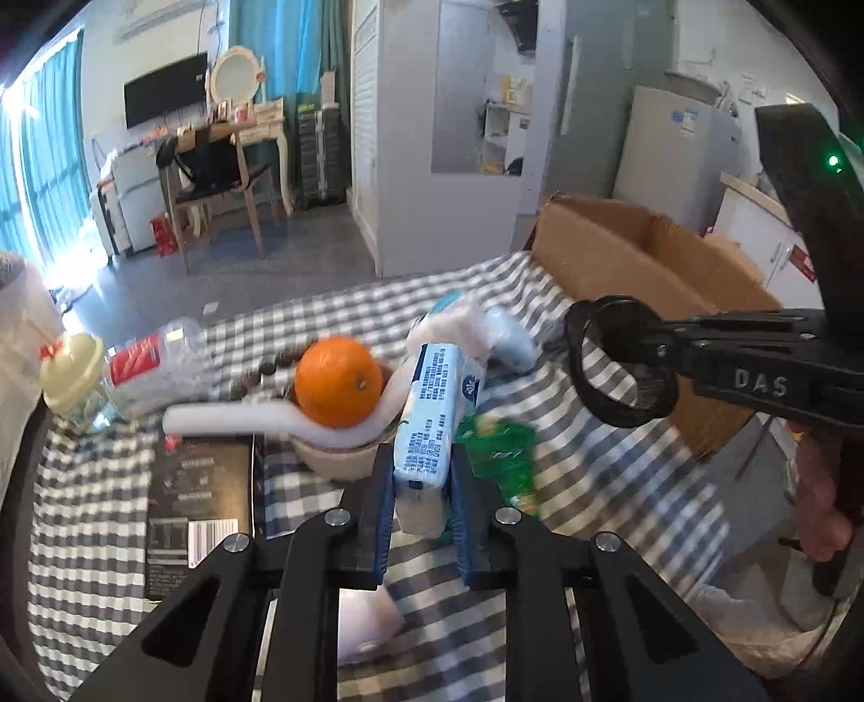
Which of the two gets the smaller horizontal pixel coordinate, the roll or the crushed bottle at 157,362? the crushed bottle
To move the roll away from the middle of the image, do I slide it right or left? right
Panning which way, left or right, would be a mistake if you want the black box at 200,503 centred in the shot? right
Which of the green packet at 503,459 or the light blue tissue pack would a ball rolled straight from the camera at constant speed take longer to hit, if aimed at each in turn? the green packet
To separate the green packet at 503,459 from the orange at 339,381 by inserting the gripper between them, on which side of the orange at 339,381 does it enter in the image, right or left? right
